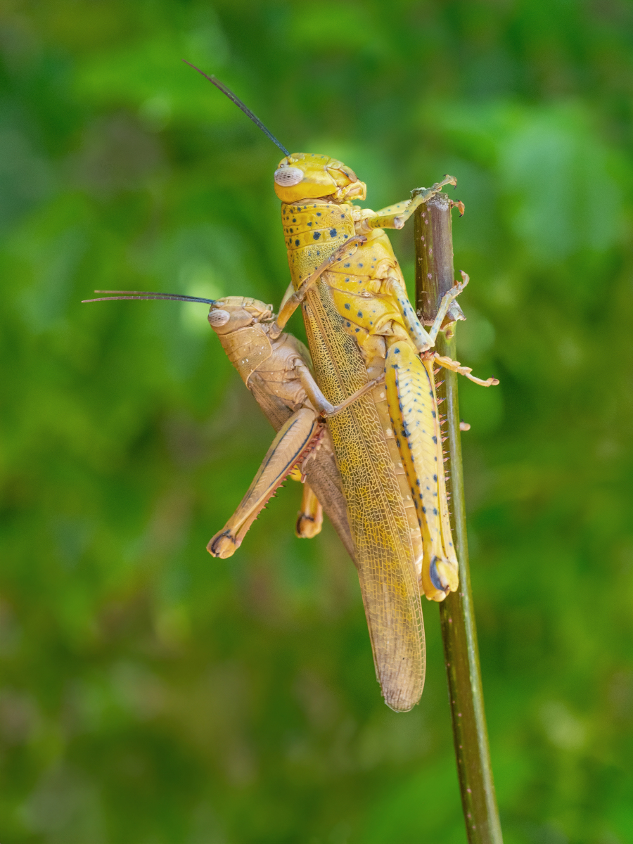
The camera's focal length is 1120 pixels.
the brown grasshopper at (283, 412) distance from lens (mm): 152
